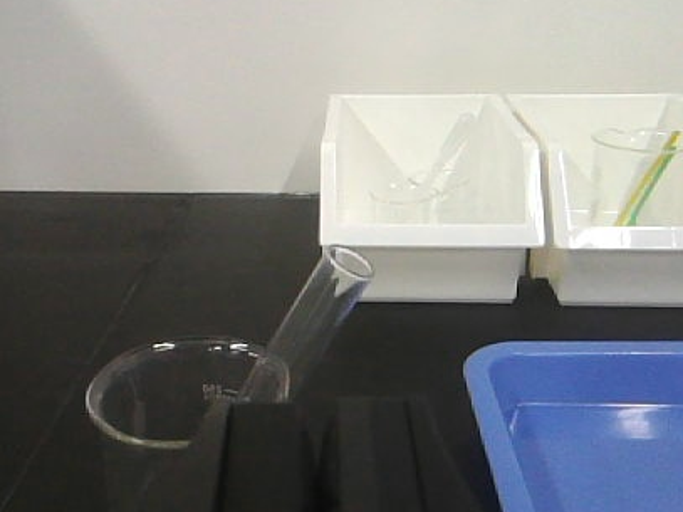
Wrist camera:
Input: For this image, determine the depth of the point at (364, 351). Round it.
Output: 21 inches
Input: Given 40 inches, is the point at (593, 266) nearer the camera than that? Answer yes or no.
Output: yes
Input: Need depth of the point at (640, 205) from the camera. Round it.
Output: 26 inches
